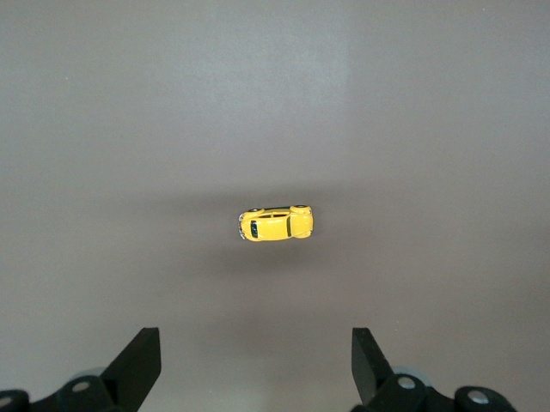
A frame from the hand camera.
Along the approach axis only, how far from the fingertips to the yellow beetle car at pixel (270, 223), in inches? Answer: About 12.1 inches along the axis.
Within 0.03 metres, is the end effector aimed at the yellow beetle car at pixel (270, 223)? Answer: Yes
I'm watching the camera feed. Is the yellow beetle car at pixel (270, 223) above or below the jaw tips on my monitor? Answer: The yellow beetle car at pixel (270, 223) appears above the jaw tips in the photo.
